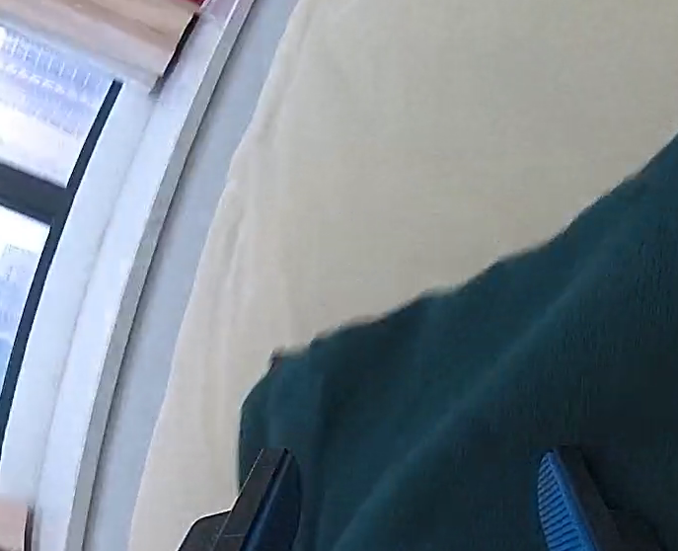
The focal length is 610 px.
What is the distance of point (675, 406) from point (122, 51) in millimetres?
2572

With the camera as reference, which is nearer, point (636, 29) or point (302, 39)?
point (636, 29)

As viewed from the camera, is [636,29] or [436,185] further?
[436,185]

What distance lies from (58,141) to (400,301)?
260.6cm

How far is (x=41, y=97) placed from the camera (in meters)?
2.389

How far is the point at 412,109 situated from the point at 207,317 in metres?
0.232

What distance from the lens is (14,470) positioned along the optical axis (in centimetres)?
193.0

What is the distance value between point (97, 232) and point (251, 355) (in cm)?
225.4

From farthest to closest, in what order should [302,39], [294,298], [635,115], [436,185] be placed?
[302,39]
[294,298]
[436,185]
[635,115]

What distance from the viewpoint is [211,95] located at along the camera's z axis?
139.0 cm

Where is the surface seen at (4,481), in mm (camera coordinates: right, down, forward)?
(-1224, 696, 1886)

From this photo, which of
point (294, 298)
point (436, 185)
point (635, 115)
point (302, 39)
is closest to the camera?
point (635, 115)

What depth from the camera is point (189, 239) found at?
52.83 inches

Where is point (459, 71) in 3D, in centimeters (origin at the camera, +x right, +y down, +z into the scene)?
(5.1, -9.0, 25.7)

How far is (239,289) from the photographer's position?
0.397m

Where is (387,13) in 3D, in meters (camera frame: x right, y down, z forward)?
(0.025, -0.160, 0.353)

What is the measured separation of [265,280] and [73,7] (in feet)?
7.651

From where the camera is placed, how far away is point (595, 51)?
188 millimetres

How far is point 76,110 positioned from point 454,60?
2.586 m

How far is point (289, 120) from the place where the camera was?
427 millimetres

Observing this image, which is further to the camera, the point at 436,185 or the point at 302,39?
the point at 302,39

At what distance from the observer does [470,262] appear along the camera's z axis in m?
0.207

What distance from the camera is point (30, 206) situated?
2.387 metres
